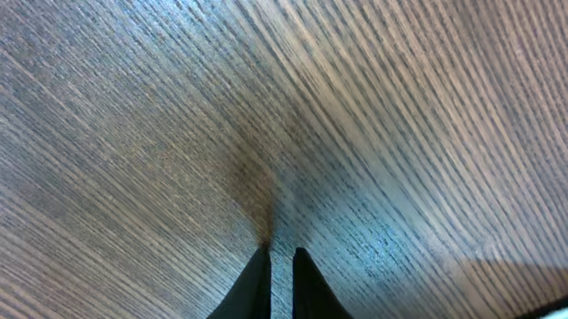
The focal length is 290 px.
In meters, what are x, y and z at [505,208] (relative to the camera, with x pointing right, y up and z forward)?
(0.079, -0.017, 0.102)

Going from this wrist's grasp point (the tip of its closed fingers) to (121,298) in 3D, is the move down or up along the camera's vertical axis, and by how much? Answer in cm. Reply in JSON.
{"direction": "down", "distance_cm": 1.8}

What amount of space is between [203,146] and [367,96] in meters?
0.052

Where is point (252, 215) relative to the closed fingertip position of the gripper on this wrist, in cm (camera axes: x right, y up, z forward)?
(-1.0, 1.5, 0.2)

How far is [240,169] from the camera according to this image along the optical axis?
92mm

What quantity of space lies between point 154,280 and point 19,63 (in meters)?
0.080

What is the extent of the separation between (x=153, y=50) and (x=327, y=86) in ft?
0.164

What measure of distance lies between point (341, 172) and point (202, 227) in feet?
0.165

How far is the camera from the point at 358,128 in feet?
0.294

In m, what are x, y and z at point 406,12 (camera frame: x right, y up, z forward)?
(0.034, 0.041, 0.080)

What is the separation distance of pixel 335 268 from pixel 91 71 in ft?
0.334

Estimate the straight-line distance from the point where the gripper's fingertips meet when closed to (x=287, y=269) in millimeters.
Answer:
12

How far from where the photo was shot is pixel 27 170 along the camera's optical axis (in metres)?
0.089

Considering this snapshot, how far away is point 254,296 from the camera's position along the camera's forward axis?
63mm

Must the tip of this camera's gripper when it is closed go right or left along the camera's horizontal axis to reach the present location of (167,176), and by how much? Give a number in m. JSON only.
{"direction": "left", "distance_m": 0.036}

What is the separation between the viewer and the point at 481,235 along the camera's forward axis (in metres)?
0.105

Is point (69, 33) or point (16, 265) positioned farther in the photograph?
point (16, 265)

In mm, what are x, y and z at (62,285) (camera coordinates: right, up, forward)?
(-80, -46, 103)

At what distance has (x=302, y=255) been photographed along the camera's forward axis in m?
0.085

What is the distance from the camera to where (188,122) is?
86 millimetres

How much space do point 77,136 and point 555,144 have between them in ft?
0.502

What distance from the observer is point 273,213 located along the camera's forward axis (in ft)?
0.321

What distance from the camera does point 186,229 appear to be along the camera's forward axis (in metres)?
0.098

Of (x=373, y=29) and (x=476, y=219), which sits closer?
(x=373, y=29)

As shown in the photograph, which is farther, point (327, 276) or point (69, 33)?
point (327, 276)
